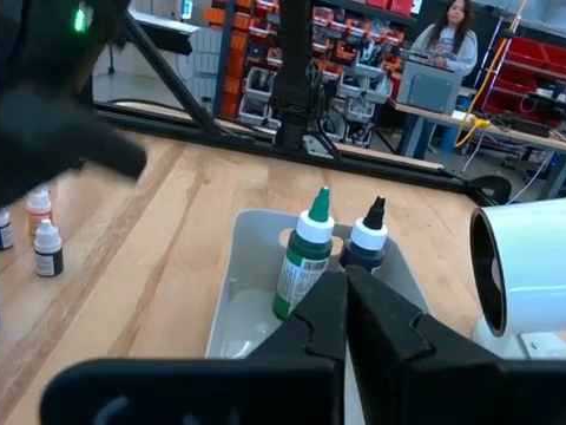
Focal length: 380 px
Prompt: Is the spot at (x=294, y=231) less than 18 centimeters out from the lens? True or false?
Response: false

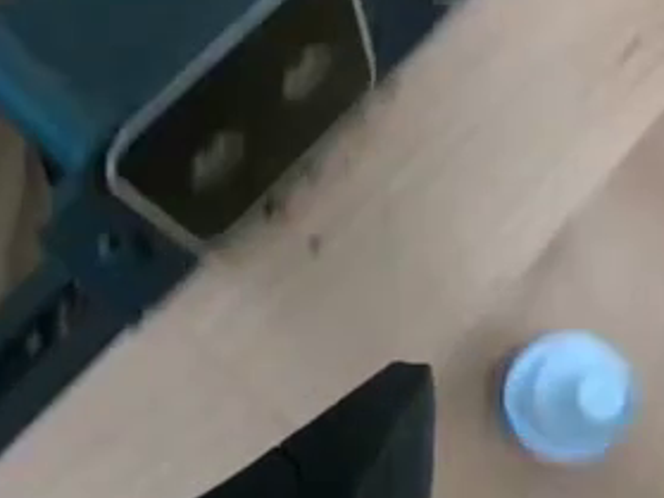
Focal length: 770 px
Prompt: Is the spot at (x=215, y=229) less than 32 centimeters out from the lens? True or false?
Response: true

